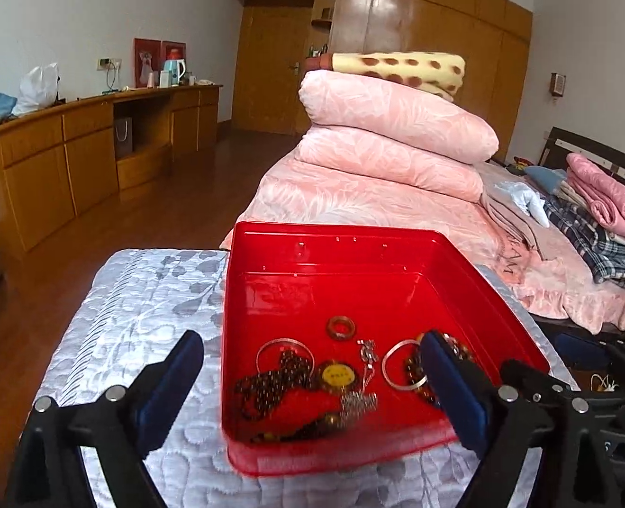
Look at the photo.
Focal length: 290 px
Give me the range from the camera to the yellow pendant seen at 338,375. 22.2 cm.
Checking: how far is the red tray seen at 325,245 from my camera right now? 32.9 cm.
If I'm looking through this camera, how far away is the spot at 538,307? 72.8 cm.
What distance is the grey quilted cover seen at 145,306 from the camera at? 26.0 cm.
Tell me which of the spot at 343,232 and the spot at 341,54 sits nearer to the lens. The spot at 343,232.
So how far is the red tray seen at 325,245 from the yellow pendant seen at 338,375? 15.2 cm.
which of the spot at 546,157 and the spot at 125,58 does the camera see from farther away The spot at 546,157.
